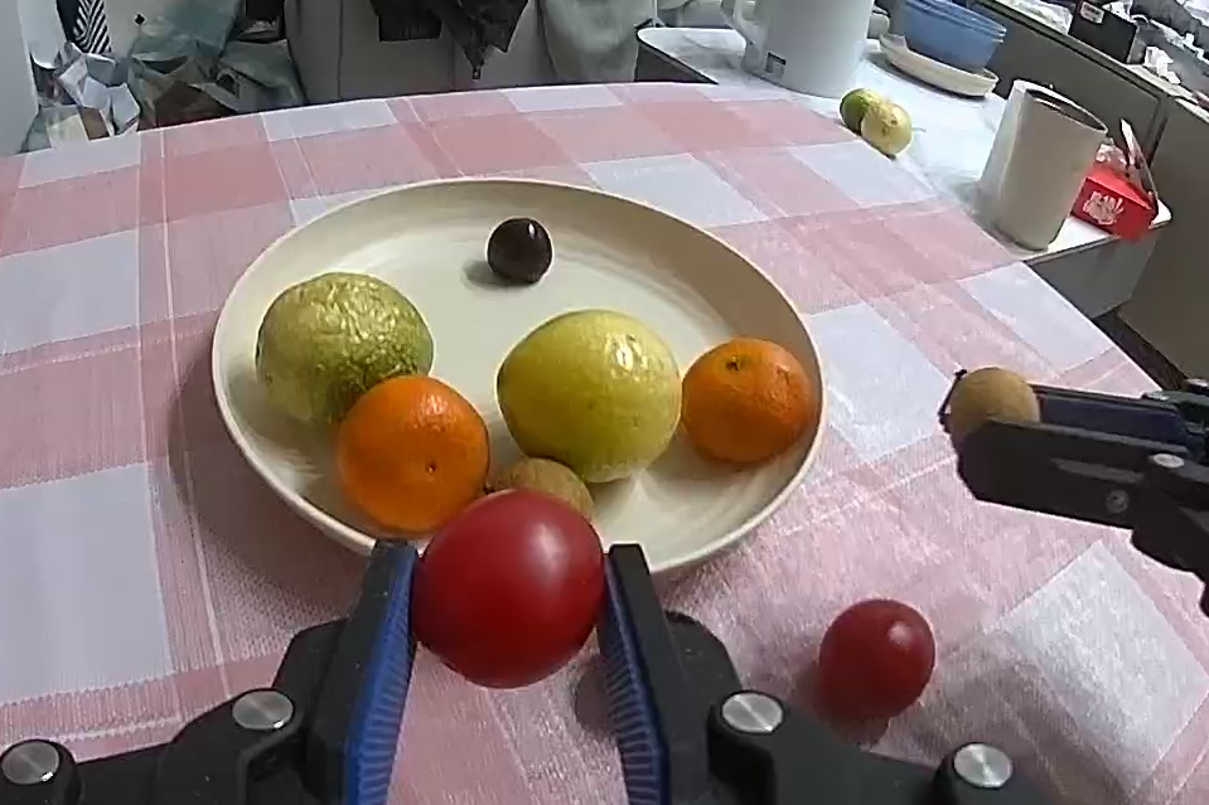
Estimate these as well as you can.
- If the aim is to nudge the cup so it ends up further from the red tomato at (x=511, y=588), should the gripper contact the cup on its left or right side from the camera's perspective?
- Left.
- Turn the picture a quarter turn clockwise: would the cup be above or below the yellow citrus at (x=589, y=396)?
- Below.
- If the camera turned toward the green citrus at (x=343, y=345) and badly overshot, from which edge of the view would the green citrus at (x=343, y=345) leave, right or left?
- Right.
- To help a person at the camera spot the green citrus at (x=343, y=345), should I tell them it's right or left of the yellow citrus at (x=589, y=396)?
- Left.
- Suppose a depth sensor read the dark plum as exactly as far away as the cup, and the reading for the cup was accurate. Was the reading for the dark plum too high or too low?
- Too high.
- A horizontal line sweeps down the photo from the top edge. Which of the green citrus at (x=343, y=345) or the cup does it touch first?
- The cup.
